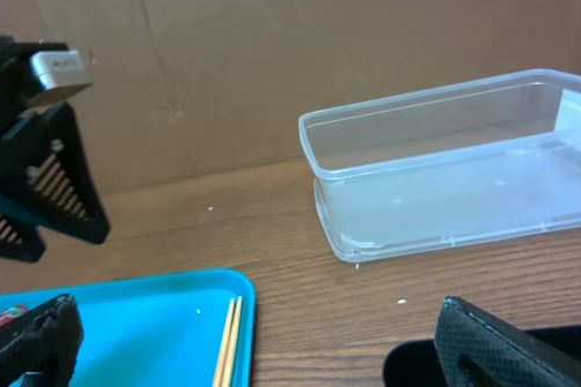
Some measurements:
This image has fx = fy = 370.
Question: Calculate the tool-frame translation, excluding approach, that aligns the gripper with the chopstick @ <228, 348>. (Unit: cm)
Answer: In the gripper's frame, pointing the fingers straight at the chopstick @ <228, 348> calls for a shift of 2.4 cm left and 18.2 cm down.

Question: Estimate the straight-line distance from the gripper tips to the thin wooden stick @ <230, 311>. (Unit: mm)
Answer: Something like 262 mm.

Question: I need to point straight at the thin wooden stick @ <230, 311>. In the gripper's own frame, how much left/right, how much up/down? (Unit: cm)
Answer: To line the gripper up with the thin wooden stick @ <230, 311> in its own frame, it should move 2.5 cm left and 18.1 cm down.

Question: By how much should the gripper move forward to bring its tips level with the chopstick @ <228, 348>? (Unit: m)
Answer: I'd say 0.147 m.

